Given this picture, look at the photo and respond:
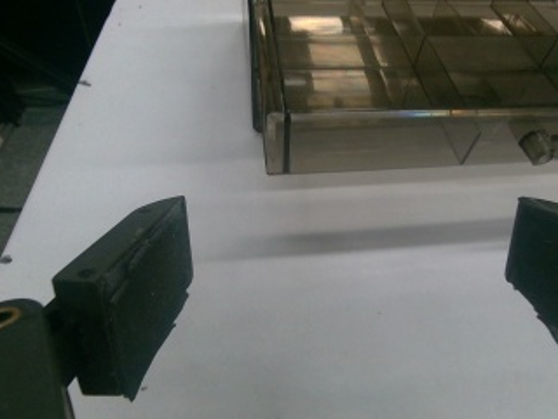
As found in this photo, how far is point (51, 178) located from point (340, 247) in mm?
142

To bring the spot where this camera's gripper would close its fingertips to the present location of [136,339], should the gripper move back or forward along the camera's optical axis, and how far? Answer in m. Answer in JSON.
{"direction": "back", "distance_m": 0.037}

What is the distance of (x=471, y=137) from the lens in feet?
0.456

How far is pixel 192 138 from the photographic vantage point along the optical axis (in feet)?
0.689

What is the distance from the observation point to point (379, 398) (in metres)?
0.126

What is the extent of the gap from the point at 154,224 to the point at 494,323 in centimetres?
13.3

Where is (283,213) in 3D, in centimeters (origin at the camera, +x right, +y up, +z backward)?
(0.2, -0.2, -17.8)

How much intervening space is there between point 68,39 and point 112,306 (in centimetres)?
128.7

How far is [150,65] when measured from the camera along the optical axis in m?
0.256

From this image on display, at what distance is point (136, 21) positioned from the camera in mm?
293

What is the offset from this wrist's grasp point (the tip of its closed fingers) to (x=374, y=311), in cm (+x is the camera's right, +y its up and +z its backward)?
(1.8, -3.8, -3.6)

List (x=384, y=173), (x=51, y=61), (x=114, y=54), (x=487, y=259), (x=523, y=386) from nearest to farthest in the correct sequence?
(x=523, y=386) < (x=487, y=259) < (x=384, y=173) < (x=114, y=54) < (x=51, y=61)

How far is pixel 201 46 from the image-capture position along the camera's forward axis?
0.273 metres

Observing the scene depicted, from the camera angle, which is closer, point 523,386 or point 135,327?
point 135,327

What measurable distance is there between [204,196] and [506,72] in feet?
0.558

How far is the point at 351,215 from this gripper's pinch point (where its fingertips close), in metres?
0.068

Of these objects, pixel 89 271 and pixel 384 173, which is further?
pixel 384 173

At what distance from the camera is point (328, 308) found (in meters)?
0.147

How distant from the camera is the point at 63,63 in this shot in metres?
1.158

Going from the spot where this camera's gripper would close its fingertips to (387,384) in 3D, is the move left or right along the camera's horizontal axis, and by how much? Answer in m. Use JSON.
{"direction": "right", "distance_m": 0.019}

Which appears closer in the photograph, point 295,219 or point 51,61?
point 295,219

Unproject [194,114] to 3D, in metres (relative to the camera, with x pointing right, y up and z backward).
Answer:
(-0.048, 0.055, -0.224)

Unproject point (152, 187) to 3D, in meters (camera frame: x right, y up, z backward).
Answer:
(-0.060, 0.010, -0.187)

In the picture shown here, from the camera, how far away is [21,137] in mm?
1172

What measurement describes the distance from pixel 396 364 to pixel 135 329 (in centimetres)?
9.8

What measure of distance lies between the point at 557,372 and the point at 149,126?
0.724 feet

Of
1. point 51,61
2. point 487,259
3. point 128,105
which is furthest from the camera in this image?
point 51,61
